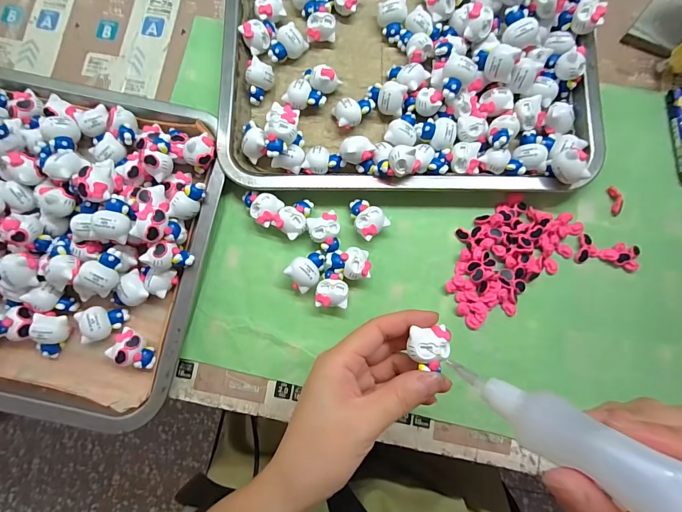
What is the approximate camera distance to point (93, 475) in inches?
38.73

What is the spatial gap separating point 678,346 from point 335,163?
1.003 feet

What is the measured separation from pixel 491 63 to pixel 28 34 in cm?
42.2

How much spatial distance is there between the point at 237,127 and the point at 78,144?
0.135m

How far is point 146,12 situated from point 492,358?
438 mm

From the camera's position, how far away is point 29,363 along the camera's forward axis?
0.280 m

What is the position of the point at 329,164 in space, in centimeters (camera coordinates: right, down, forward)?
(-1.0, -7.4, 28.7)

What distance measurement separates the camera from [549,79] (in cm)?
29.5

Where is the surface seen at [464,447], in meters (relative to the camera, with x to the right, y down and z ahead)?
(0.094, 0.145, 0.273)

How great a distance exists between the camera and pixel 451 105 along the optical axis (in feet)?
0.962

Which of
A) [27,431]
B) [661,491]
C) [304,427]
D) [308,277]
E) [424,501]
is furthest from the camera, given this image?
[27,431]

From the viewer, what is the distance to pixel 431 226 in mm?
299

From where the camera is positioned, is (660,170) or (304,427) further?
(660,170)

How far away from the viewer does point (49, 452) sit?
99.2 cm

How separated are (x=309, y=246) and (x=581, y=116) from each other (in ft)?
0.816

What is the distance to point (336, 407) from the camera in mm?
192

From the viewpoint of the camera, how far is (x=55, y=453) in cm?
99.3

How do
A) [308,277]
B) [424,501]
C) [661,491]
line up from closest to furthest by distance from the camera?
[661,491] < [308,277] < [424,501]

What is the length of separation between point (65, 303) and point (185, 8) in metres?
0.285

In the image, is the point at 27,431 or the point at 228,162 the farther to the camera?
the point at 27,431

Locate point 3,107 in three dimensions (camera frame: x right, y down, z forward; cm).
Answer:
(-28.3, -12.4, 28.9)

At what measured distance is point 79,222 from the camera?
262 mm
